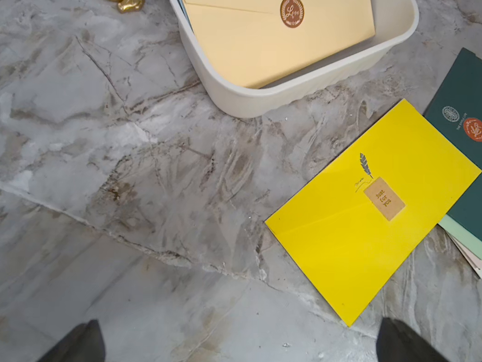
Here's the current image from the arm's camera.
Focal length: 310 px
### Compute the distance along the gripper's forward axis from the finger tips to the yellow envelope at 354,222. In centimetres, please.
Something like 18.1 centimetres.

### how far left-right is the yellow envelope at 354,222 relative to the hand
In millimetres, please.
Something like 111 millimetres to the right.

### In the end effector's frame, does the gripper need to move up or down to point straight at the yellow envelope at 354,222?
Go down.

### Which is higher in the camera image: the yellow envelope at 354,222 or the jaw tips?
In the camera image, the yellow envelope at 354,222 appears higher than the jaw tips.

